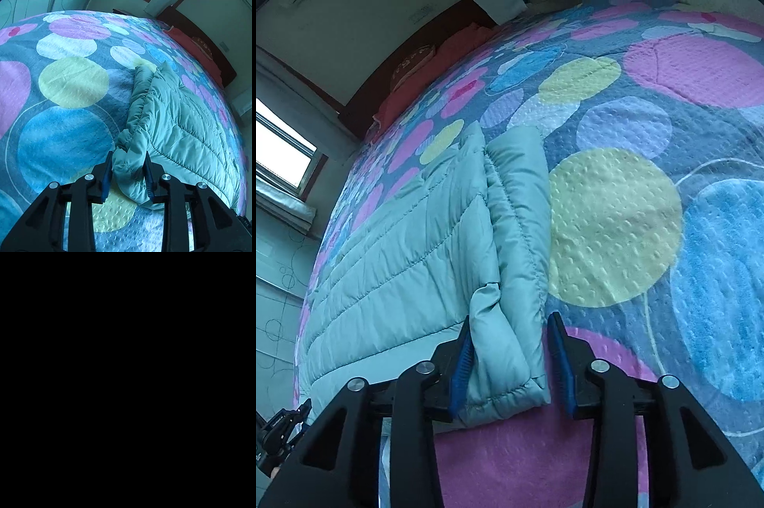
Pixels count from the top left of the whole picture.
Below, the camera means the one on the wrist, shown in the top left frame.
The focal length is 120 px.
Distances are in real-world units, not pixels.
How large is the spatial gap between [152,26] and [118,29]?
73.1cm

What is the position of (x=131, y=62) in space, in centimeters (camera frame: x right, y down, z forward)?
(1.1, -13.9, 23.7)

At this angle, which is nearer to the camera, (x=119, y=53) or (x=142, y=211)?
(x=142, y=211)

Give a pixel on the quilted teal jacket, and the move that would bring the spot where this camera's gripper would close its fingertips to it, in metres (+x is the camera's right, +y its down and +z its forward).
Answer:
[177, 123], offset (0.071, -0.037, 0.030)

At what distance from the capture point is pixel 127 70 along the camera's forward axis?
0.713 ft

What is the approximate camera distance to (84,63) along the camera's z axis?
0.560ft

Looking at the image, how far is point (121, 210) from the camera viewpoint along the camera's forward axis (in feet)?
0.348

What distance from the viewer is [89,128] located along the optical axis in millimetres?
136

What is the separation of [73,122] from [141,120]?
0.253 ft

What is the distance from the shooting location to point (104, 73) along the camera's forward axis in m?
0.183

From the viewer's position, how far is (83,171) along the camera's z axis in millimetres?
112

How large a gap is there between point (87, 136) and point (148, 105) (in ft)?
0.262

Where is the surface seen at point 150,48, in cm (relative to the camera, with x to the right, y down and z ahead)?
(8.6, -27.1, 35.1)

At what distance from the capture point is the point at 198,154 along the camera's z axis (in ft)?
0.478

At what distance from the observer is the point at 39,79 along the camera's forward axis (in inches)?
4.75

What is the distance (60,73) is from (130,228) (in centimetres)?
21.7

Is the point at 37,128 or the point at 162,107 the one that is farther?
the point at 162,107

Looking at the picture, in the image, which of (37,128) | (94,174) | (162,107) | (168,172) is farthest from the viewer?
(162,107)
